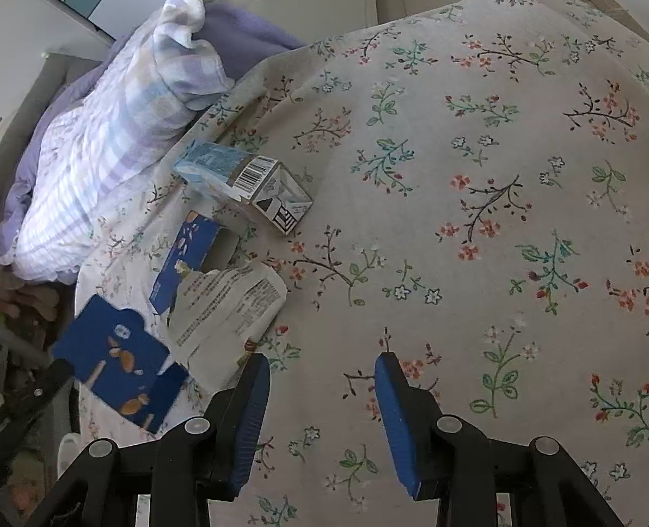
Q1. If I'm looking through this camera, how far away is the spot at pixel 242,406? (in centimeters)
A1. From where the picture was taken, the spot at pixel 242,406 is about 8.5cm away.

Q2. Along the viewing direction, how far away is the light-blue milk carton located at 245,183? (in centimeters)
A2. Looking through the camera, the light-blue milk carton located at 245,183 is about 20.4cm away.

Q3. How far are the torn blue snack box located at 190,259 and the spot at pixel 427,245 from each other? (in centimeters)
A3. The segment joining the torn blue snack box located at 190,259 and the spot at pixel 427,245 has a length of 17.5cm.

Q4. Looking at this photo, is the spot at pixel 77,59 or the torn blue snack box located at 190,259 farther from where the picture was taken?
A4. Of the spot at pixel 77,59 and the torn blue snack box located at 190,259, the camera is farther from the spot at pixel 77,59.

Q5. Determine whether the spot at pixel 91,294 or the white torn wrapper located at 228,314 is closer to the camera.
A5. For the spot at pixel 91,294 versus the white torn wrapper located at 228,314, closer to the camera is the white torn wrapper located at 228,314.

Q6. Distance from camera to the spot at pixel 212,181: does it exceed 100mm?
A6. Yes

